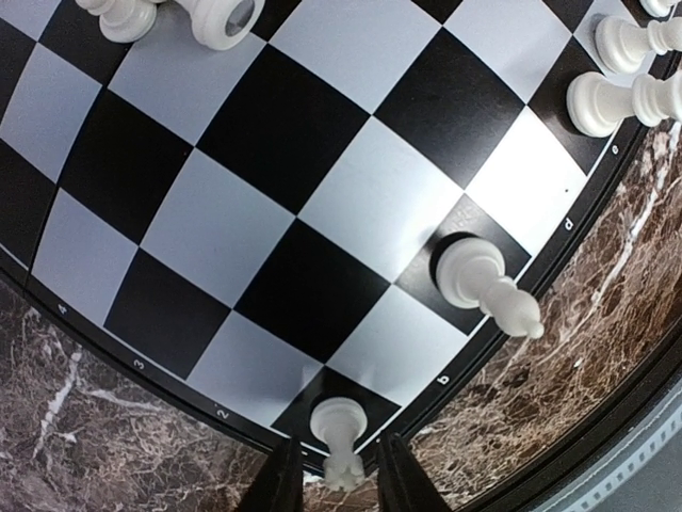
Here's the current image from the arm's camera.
TCP to the board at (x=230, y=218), side/vertical/depth components? Answer: 2.8 centimeters to the left, 5.9 centimeters up and 2.4 centimeters forward to get there.
What's the approach distance from the fingertips to the white pawn at (x=472, y=280)? Answer: About 1.4 centimeters.
Is the white pawn at (x=472, y=280) left or right of the robot hand? Answer: Right, as far as I can tell.
In the gripper's frame of reference, is the white pawn at (x=472, y=280) up or down from the jaws' axis, and how much? Answer: 4.7 centimeters up relative to the gripper axis.
